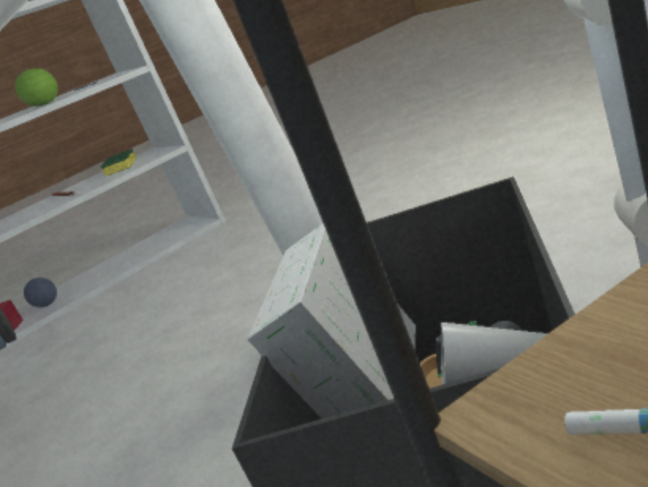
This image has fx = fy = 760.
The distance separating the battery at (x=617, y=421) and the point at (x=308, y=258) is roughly 44.6 centimeters.
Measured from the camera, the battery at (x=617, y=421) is 32.0 centimeters away.
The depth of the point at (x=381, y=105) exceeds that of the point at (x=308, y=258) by 182.5 centimeters.
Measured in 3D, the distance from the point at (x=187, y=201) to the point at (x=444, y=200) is 127.4 centimeters.
